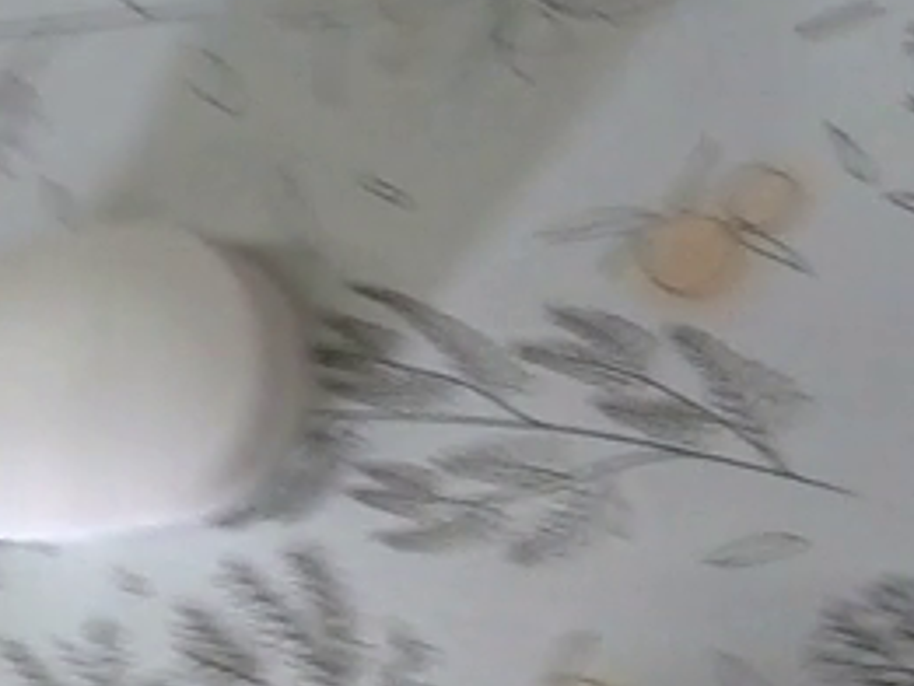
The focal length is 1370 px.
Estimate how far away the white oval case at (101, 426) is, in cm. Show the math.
Physical size ≈ 4.1 cm
Endpoints: (71, 227), (118, 535)
Size in the image = √((118 - 71)² + (535 - 227)²) = 312 px
Distance = focal length × physical size / size in the image = 1370 × 4.1 / 312 = 18.0 cm
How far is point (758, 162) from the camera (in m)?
0.17
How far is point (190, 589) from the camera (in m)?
0.20
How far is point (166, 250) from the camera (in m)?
0.18
